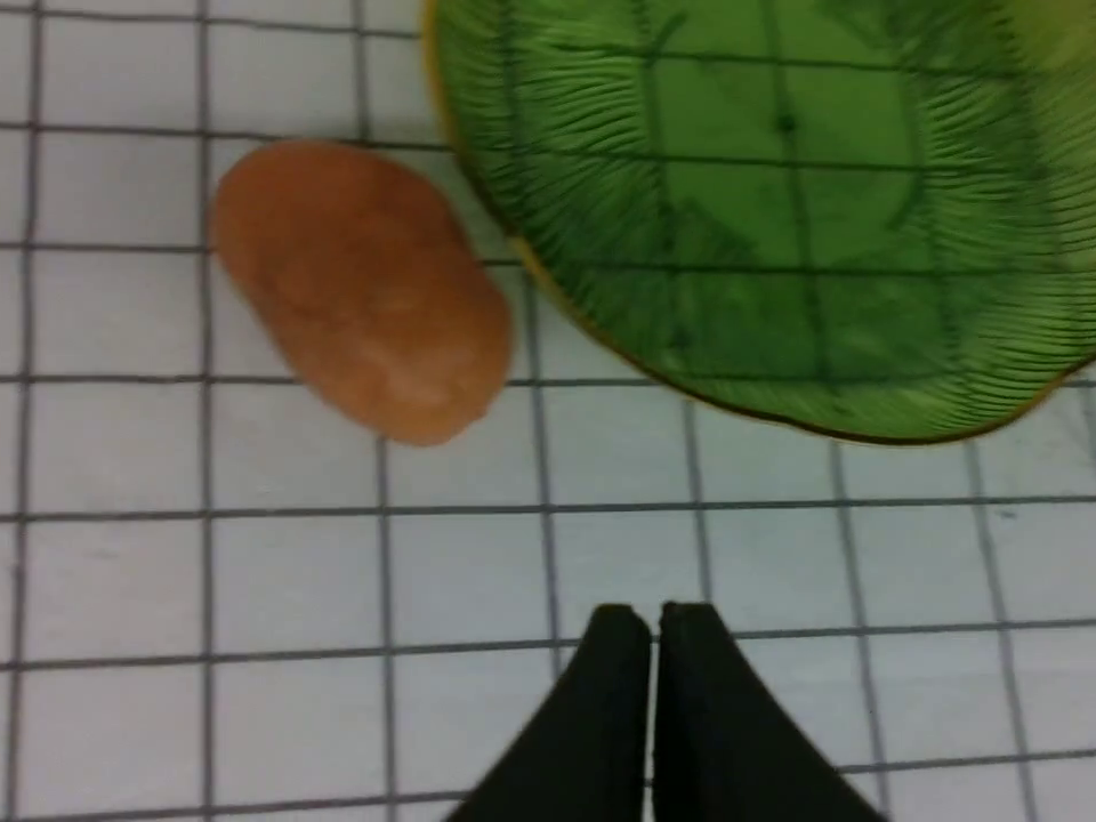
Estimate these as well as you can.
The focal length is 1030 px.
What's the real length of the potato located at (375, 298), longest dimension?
Approximately 93 mm
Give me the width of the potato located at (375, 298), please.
Approximately 58 mm
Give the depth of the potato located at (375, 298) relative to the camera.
Approximately 265 mm
